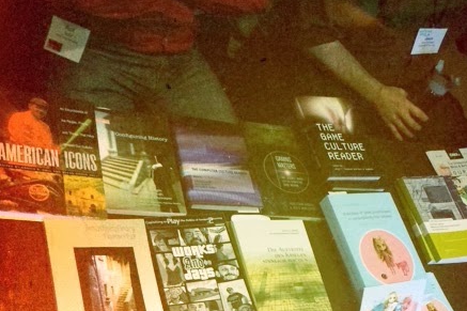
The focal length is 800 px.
- What's the camera depth reading for the white card at (66, 39)? Use a full sentence.
- Seen from the camera, the white card at (66, 39) lies at a depth of 1.54 m.
- Please determine whether the point at (230, 107) is closer to the camera than the white book cover at (105, 286). Return a boolean.
- false
- what is distance of the point at (2, 40) to the camera
Use a full sentence.
- The point at (2, 40) lies at roughly 1.48 m from the camera.
- Can you measure the point at (2, 40) to the white card at (66, 39)? Use a full sentence.
- A string stretched from the point at (2, 40) to the white card at (66, 39) would measure 0.12 m.
- Which one is deeper in the image, the point at (91, 70) or the point at (288, 307)? Use a full sentence.
- Of the point at (288, 307) and the point at (91, 70), the one with the larger depth is the point at (91, 70).
